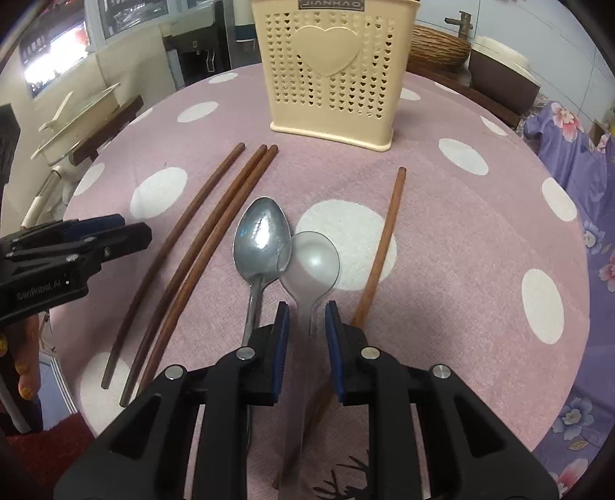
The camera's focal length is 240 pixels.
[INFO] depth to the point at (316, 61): 6.2 in
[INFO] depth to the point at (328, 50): 5.7 in
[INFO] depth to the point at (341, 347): 3.3 in
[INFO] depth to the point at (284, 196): 7.1 in
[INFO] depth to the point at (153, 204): 7.3 in
